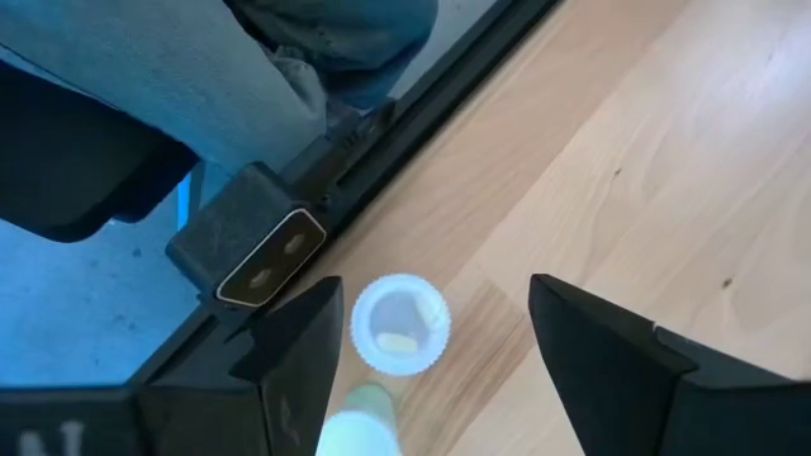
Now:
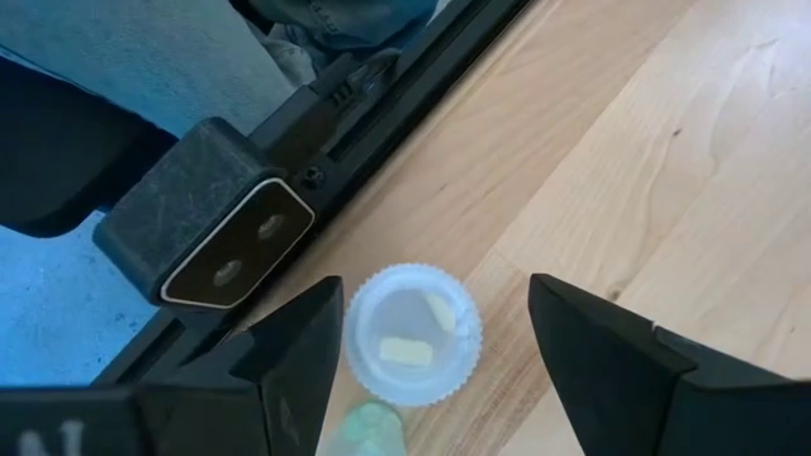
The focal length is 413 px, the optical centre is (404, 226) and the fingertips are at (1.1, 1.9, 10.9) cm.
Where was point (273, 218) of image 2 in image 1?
[296, 237]
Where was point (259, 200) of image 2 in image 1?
[288, 225]
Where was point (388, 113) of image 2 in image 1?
[387, 148]
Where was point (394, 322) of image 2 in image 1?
[388, 319]
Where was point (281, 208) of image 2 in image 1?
[303, 230]
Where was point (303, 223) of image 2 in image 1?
[317, 240]
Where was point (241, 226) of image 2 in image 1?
[274, 243]
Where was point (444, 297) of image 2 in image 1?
[427, 300]
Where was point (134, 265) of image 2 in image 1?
[198, 272]
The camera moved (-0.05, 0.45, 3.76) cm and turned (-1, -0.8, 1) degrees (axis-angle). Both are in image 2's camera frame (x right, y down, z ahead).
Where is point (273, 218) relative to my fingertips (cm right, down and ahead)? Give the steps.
In image 1: (296, 237)
Lens distortion: small
Without the rotation = (296, 237) rotated by (1, 0.8, -1) degrees = (302, 232)
Shift in x = 302 - 273 = 29 px
Pixels from centre = 302 - 404 = -102 px
Depth = (focal length × move right - pixels from centre × move ahead) / shift = (413 × (-0.05) - (-102) × 3.76) / 29 = (-20.65 - (-383.52)) / 29 = 362.87 / 29 = 12.5 cm
Right of the camera = (x - centre x) × depth / focal length = (273 - 404) × 12.5 / 413 = -4.0 cm
Down from the camera = (y - centre y) × depth / focal length = (218 - 226) × 12.5 / 413 = -0.2 cm
From the fingertips = (right, down, depth) - fingertips = (-4.0, -0.2, 12.5) - (1.1, 1.9, 10.9) = (-5.1, -2.1, 1.6) cm
Between the fingers? no
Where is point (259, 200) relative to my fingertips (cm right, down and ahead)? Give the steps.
In image 1: (288, 225)
Lens distortion: small
Without the rotation = (288, 225) rotated by (1, 0.8, -1) degrees = (294, 220)
Shift in x = 294 - 259 = 35 px
Pixels from centre = 294 - 404 = -110 px
Depth = (focal length × move right - pixels from centre × move ahead) / shift = (413 × (-0.05) - (-110) × 3.76) / 35 = (-20.65 - (-413.6)) / 35 = 392.95 / 35 = 11.2 cm
Right of the camera = (x - centre x) × depth / focal length = (259 - 404) × 11.2 / 413 = -3.9 cm
Down from the camera = (y - centre y) × depth / focal length = (200 - 226) × 11.2 / 413 = -0.7 cm
From the fingertips = (right, down, depth) - fingertips = (-3.9, -0.7, 11.2) - (1.1, 1.9, 10.9) = (-5.0, -2.6, 0.3) cm
Between the fingers? no
